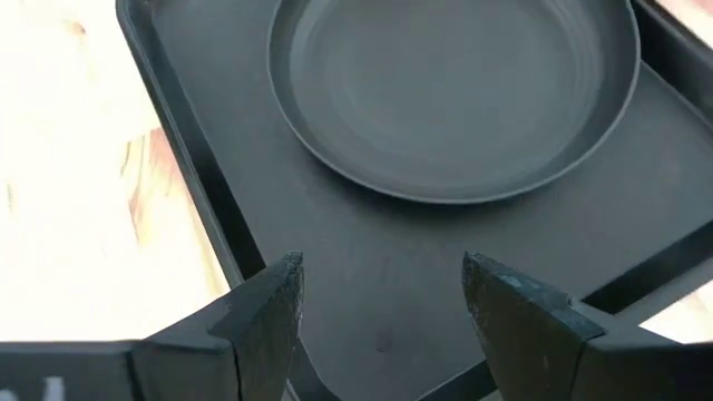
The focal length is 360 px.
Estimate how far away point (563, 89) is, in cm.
26.5
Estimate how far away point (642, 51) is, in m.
0.268
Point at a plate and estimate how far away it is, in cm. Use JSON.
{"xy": [452, 95], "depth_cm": 27.9}
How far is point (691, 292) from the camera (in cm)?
20.2
